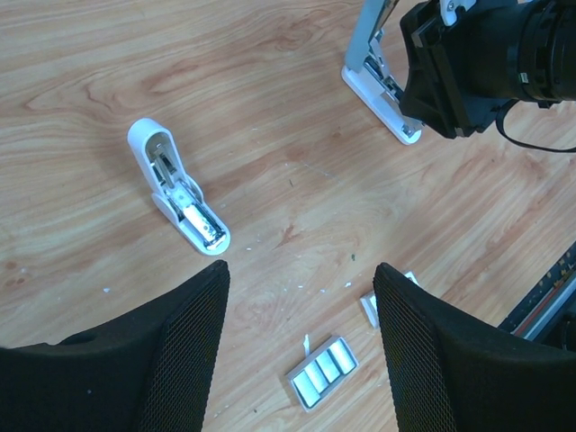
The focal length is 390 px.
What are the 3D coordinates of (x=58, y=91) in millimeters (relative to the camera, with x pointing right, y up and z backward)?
(-164, 89, -283)

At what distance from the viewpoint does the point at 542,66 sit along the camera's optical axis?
20.8 cm

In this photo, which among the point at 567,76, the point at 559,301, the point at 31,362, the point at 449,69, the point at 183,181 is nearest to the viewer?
the point at 31,362

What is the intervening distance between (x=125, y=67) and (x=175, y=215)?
0.127 meters

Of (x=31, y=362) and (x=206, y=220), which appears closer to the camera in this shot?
(x=31, y=362)

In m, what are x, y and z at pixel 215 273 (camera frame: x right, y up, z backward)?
(-0.024, -0.019, -0.129)

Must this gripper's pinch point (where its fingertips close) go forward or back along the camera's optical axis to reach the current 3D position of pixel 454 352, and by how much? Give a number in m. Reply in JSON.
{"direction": "back", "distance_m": 0.079}

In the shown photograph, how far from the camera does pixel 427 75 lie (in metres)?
0.274

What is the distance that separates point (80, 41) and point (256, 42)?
0.143m

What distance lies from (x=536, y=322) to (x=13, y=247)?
508 mm

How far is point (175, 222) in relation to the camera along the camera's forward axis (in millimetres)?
287

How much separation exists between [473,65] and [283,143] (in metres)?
0.163

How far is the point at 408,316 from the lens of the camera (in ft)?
0.327

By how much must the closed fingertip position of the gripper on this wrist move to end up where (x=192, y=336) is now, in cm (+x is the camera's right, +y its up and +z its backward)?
(-3.0, -1.1, 4.8)

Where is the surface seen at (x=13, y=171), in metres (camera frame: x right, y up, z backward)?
(-0.182, 0.030, -0.263)

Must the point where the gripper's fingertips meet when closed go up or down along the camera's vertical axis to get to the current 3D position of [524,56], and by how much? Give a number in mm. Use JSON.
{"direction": "up", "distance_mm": 111}

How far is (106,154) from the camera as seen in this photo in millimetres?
287

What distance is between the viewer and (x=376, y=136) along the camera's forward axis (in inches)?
15.37

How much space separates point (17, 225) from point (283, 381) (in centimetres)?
21.9

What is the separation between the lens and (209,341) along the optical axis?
118 mm

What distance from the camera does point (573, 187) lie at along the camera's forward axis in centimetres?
50.9

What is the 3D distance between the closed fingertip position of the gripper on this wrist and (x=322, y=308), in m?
0.193

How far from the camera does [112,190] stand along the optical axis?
285 mm

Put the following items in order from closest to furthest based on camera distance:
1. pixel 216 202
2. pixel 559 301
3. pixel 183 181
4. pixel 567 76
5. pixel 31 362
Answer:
1. pixel 31 362
2. pixel 567 76
3. pixel 183 181
4. pixel 216 202
5. pixel 559 301

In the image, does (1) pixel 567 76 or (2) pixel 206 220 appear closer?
(1) pixel 567 76

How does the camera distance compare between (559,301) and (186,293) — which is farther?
(559,301)

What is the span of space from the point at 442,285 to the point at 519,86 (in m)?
0.219
